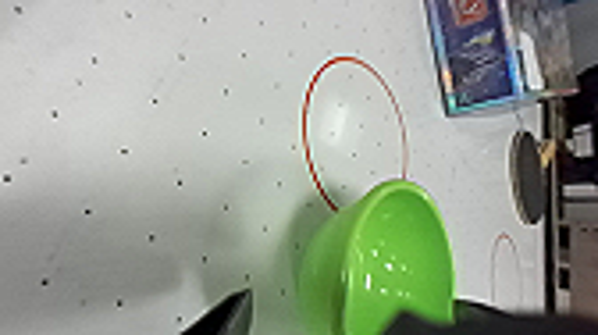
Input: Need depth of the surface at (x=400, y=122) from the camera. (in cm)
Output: 29.0 cm
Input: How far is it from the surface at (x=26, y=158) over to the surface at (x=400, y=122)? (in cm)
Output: 26.0 cm
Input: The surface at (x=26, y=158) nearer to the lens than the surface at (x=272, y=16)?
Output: yes
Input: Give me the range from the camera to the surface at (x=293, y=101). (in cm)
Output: 20.0 cm
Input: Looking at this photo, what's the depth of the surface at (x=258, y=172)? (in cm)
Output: 17.2 cm
